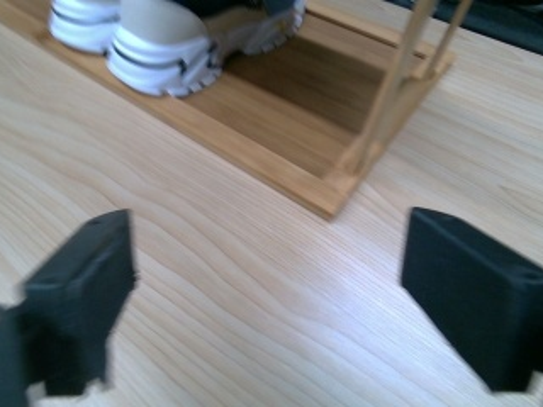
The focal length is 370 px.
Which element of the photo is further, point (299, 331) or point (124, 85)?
point (124, 85)

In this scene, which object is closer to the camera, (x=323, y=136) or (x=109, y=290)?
(x=109, y=290)

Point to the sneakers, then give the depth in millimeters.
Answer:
[158,43], 267 millimeters

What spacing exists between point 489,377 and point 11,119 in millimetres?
336

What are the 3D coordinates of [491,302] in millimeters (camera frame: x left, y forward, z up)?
(-41, 72, -19)

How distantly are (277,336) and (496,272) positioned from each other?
0.15m

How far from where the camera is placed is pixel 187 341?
194 millimetres

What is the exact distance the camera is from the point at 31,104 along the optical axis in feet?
0.94

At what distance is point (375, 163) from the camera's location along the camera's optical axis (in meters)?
0.28

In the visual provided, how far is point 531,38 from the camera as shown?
1.67 m

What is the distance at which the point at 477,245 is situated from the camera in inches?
3.11

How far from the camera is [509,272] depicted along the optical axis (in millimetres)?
70

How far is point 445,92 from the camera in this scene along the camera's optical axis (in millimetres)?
332

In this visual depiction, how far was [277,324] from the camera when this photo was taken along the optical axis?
204 mm

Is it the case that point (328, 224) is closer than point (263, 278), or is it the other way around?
point (263, 278)

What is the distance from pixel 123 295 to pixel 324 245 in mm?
168

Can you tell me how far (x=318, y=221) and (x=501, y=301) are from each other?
0.577 feet

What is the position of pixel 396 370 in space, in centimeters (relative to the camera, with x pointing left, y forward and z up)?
(-6.4, 19.7, -8.7)
